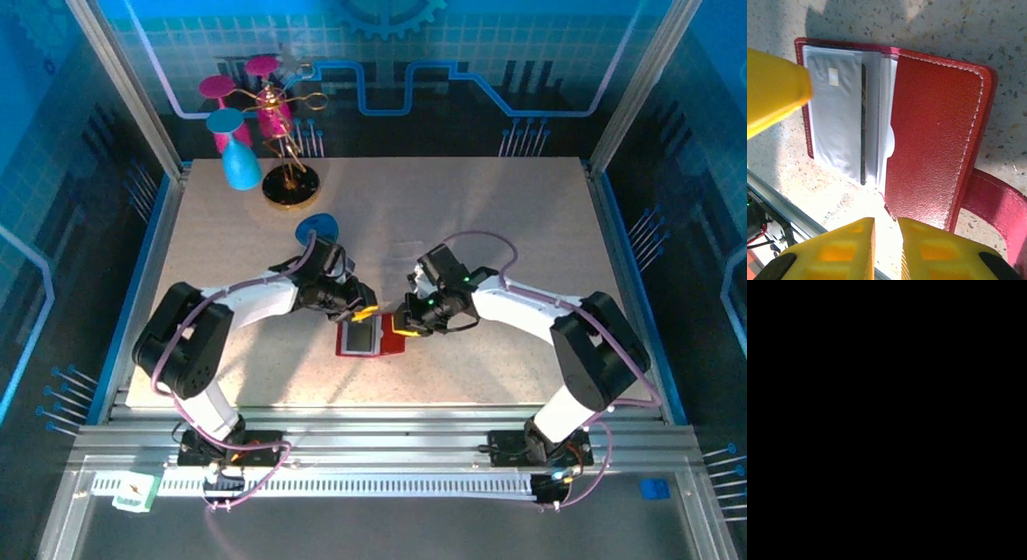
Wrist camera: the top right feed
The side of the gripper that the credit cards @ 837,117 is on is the left.
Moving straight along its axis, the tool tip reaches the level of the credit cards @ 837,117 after 8.5cm.
